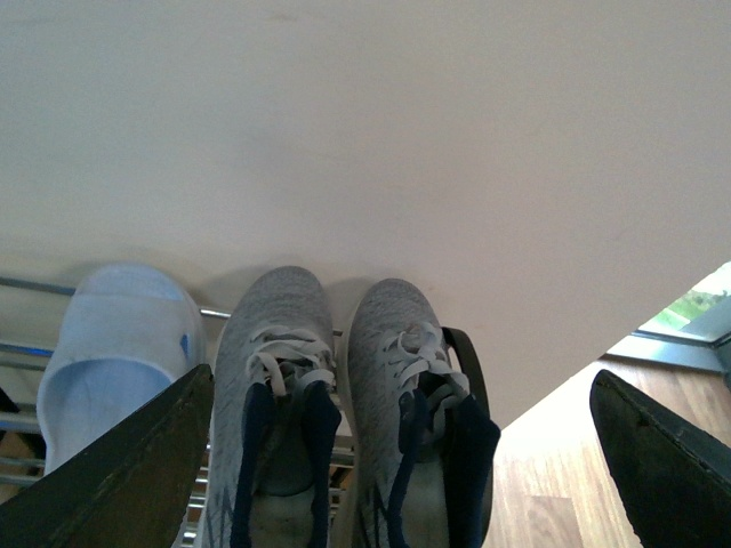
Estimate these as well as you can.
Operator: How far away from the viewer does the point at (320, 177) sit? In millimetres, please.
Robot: 323 millimetres
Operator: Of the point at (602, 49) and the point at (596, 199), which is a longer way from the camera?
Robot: the point at (596, 199)
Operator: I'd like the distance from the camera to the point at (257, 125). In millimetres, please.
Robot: 291 millimetres
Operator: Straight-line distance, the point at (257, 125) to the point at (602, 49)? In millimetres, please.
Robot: 212 millimetres
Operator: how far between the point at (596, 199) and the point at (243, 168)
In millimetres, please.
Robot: 265 millimetres
